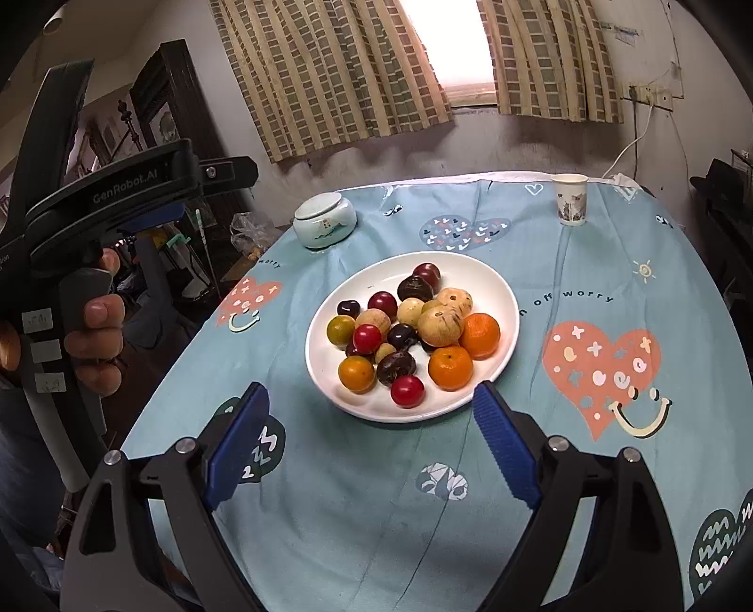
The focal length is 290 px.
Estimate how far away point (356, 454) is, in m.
0.261
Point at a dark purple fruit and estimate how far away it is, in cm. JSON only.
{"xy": [414, 285], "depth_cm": 35.0}
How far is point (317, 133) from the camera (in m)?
1.094
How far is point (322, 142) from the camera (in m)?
1.126
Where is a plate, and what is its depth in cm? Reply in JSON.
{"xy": [492, 296], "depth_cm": 33.0}
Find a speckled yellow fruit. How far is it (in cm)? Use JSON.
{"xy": [459, 296], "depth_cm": 32.6}
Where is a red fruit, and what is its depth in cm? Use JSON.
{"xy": [367, 336], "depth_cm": 30.4}
